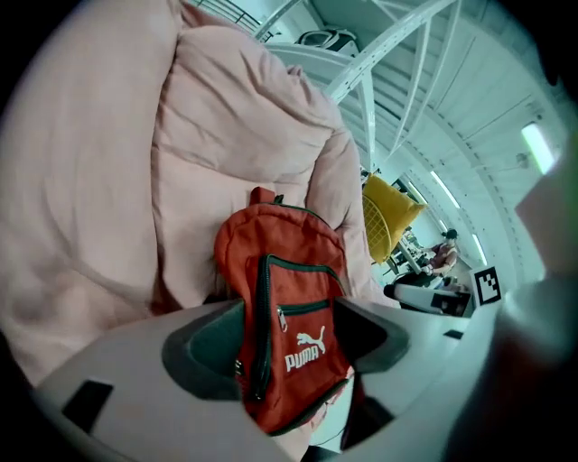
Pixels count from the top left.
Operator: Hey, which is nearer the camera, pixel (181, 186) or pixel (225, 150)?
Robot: pixel (181, 186)
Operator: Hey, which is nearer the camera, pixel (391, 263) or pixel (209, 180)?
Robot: pixel (209, 180)
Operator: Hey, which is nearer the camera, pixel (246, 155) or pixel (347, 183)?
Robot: pixel (246, 155)
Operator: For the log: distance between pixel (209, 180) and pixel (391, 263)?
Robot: 97.5 in
